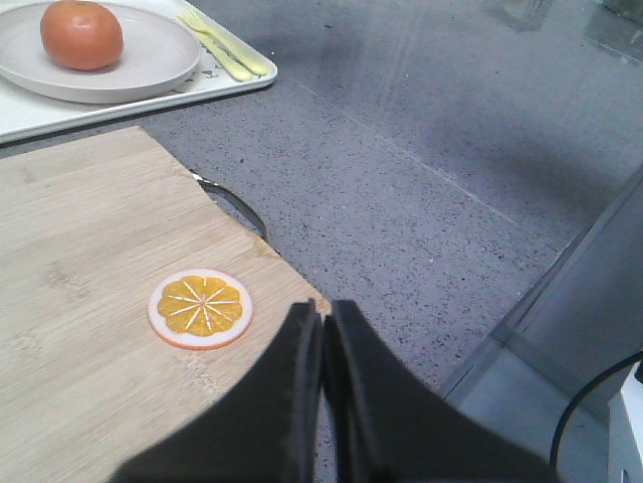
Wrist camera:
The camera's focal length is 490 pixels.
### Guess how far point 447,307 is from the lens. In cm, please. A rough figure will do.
Around 35 centimeters.

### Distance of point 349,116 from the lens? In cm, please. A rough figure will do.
Around 54 centimeters.

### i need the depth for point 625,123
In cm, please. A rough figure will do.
Around 68 centimeters.

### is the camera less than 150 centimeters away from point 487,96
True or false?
True.

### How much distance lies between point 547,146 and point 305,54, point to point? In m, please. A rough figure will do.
Around 0.32 meters.

